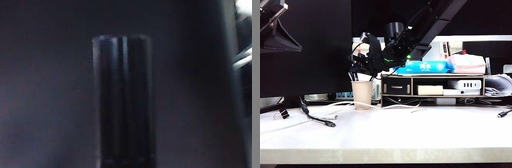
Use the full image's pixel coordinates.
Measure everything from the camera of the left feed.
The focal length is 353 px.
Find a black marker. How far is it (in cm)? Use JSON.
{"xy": [124, 148], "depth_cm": 8.3}
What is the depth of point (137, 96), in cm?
8.1
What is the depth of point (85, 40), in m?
0.136
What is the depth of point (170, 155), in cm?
16.7
